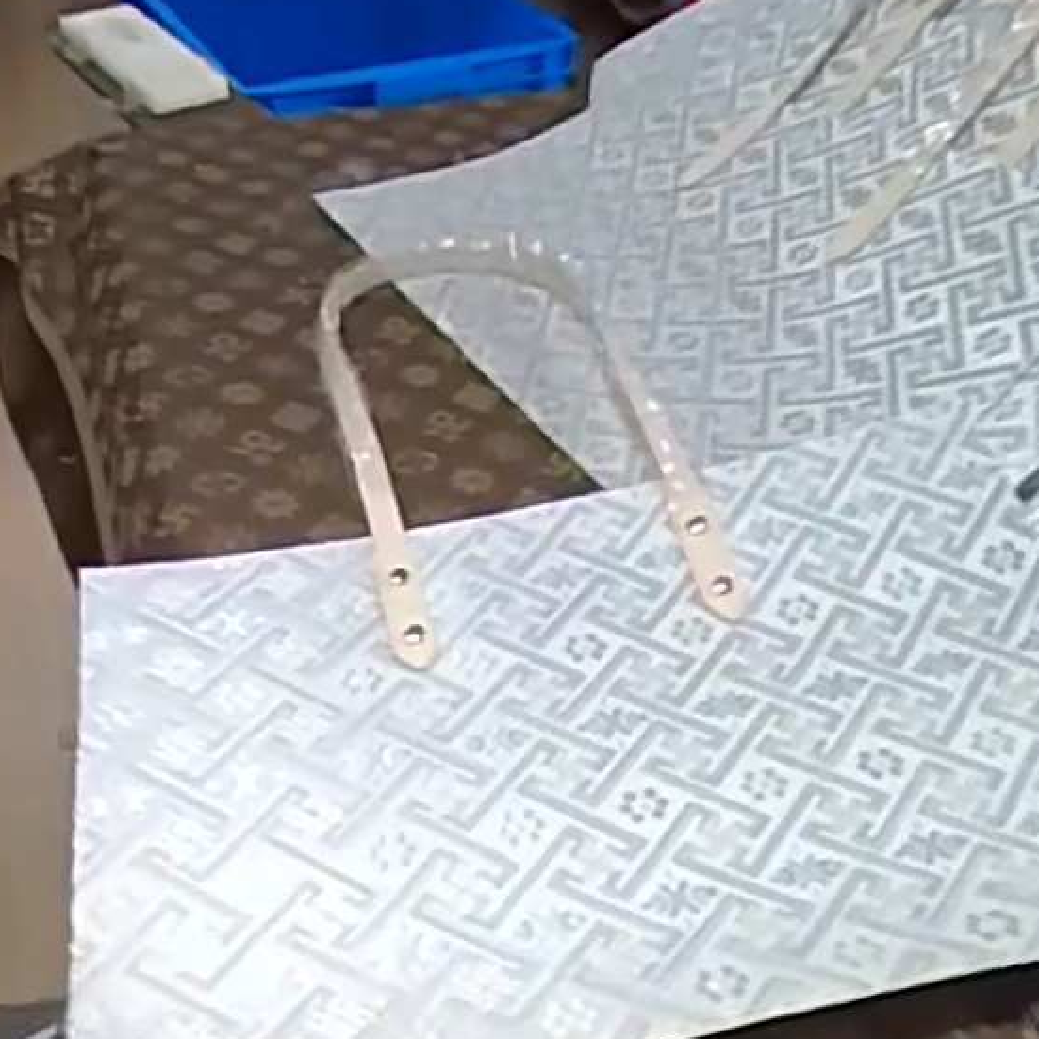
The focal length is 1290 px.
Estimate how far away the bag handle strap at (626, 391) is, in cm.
64.2
